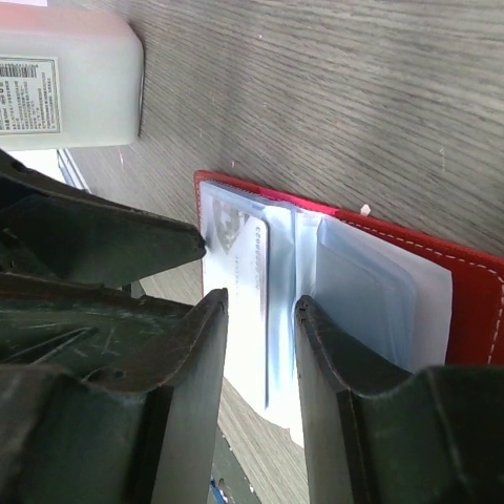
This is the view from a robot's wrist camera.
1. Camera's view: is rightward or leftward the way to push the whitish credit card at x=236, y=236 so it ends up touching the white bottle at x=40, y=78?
Leftward
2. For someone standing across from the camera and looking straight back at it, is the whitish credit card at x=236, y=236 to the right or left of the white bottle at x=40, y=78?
Left
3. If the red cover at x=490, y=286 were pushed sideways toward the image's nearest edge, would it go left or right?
Right
